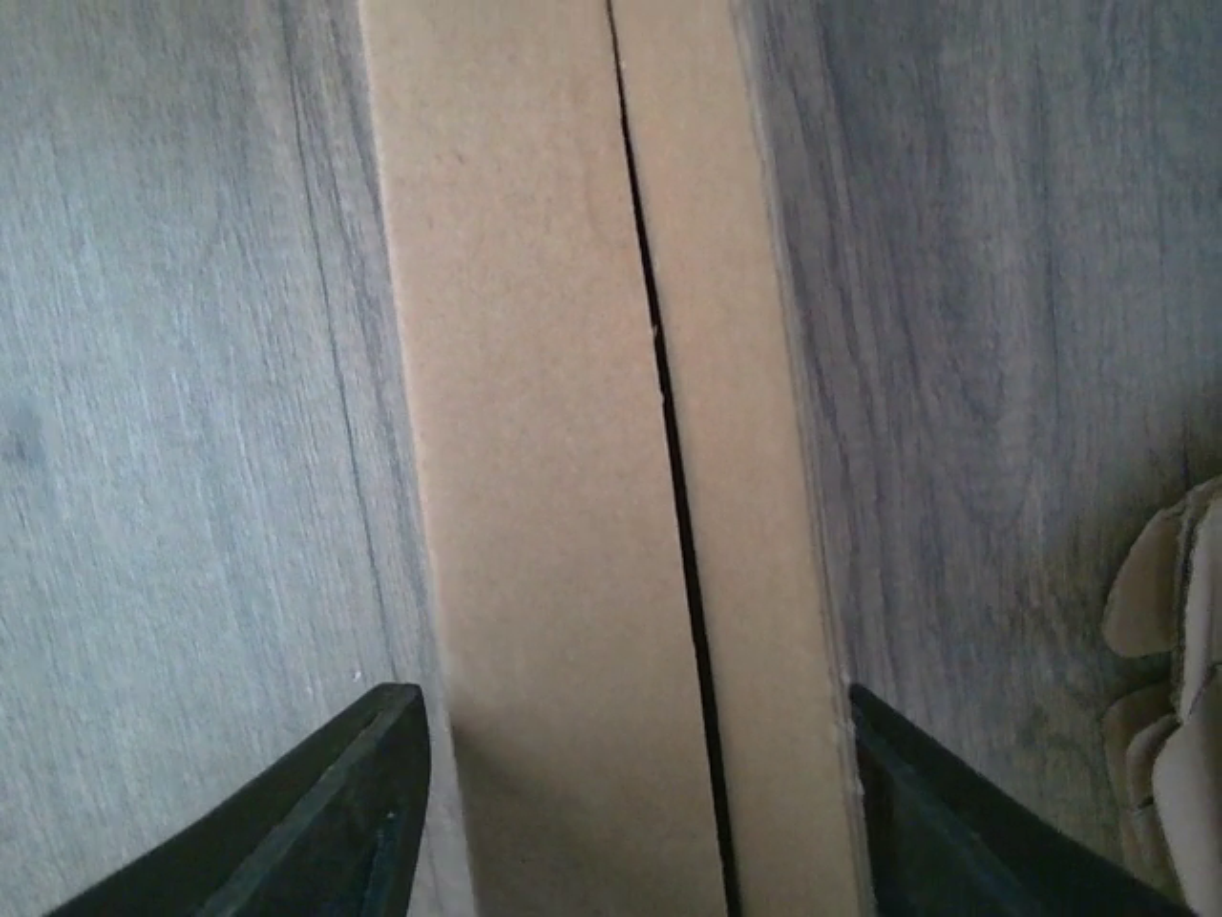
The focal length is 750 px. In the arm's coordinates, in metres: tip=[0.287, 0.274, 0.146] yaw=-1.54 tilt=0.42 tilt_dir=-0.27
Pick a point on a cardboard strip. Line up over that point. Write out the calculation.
Cardboard strip: at (506, 199)
Where the gripper would land: (619, 727)
Error right in the picture ~ -0.013 m
Error up in the picture ~ 0.062 m
Picture right, in the arm's axes = (cos(yaw), sin(yaw)) = (cos(-1.54), sin(-1.54)) = (0.031, -1.000)
Picture up, in the arm's axes = (-sin(yaw), cos(yaw)) = (1.000, 0.031)
Move = error right * picture right + error up * picture up = -0.013 * (0.031, -1.000) + 0.062 * (1.000, 0.031) = (0.062, 0.015) m
Goal = tip + move = (0.287, 0.274) + (0.062, 0.015) = (0.349, 0.289) m
Distance to move = sqrt(0.062**2 + 0.015**2) = 0.064 m
Lined up to begin with (within 0.02 m)? 0.064 >= 0.02, so no
